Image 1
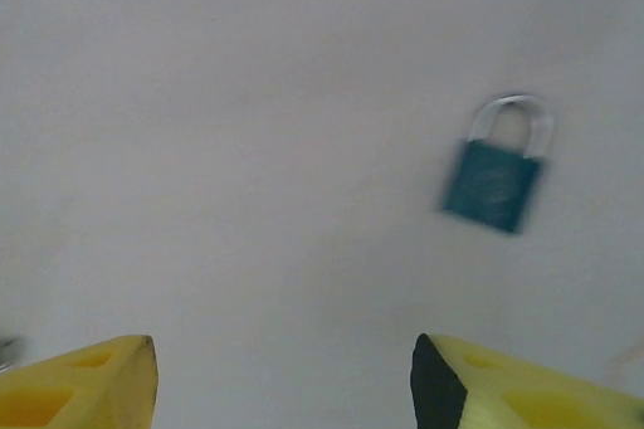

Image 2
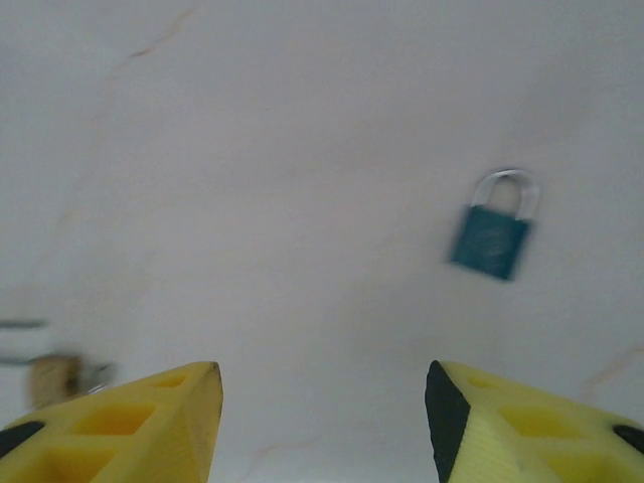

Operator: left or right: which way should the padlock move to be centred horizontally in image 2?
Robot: left
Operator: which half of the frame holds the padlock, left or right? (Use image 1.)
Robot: right
